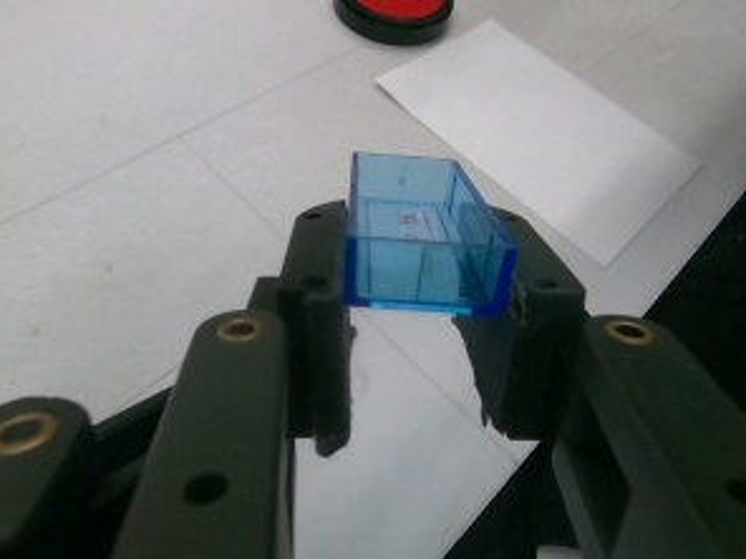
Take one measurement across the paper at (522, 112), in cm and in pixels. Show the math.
True span: about 14.5 cm
Edge pixels: (442, 48), (651, 215)
Span in the image = sqrt((651 - 442)^2 + (215 - 48)^2) = 268 px
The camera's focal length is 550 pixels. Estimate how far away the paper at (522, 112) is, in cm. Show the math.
Depth = focal length * true span / span in the image = 550 * 14.5 / 268 = 29.8 cm
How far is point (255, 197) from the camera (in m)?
0.24
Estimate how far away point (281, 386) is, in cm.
6.8
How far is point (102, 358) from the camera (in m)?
0.19
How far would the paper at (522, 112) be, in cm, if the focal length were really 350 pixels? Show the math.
Depth = focal length * true span / span in the image = 350 * 14.5 / 268 = 18.9 cm
